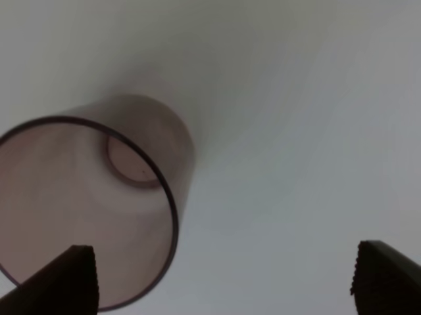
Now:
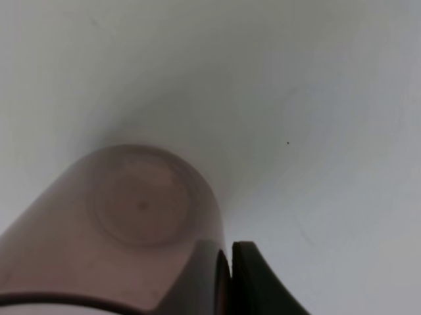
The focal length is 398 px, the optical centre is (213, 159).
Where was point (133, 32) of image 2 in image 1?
[161, 33]
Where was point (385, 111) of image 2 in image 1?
[333, 88]
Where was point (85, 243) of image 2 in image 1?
[119, 189]
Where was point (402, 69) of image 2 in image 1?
[343, 60]
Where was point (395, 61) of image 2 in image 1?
[338, 54]
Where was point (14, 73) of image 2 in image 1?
[76, 61]
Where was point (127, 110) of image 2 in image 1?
[155, 88]
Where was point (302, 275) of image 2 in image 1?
[279, 212]
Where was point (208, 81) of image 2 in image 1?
[212, 67]
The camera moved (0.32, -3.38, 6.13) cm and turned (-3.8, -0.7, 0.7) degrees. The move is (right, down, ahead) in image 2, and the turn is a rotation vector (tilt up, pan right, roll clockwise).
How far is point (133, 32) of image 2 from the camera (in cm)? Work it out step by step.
Match in image 1: (161, 33)
Lens distortion: small
Without the rotation = (161, 33) rotated by (3.8, 0.7, -0.7) degrees = (163, 4)
Shift in x = 163 − 133 = 30 px
Pixels from centre = 163 − 213 = -50 px
Depth = (focal length × move right − pixels from centre × move ahead) / shift = (398 × 0.32 − (-50) × 6.13) / 30 = (127.36 − (-306.5)) / 30 = 433.86 / 30 = 14.5 cm
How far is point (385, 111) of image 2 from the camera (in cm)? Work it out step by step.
Match in image 1: (333, 88)
Lens distortion: small
Without the rotation = (333, 88) rotated by (3.8, 0.7, -0.7) degrees = (339, 59)
Shift in y = 59 − 111 = -52 px
Pixels from centre = 59 − 159 = -100 px
Depth = (focal length × move down − pixels from centre × move ahead) / shift = (398 × (-3.38) − (-100) × 6.13) / (-52) = (-1345.24 − (-613)) / (-52) = -732.24 / (-52) = 14.1 cm
